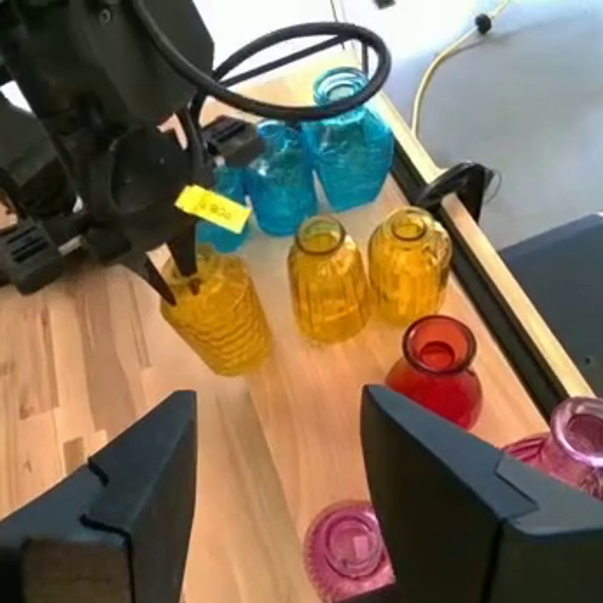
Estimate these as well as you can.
* **the small yellow label at column 215, row 208 horizontal side vs hand:** left
* **approach-axis distance from the gripper tips to the small yellow label at column 215, row 208:** 20 centimetres
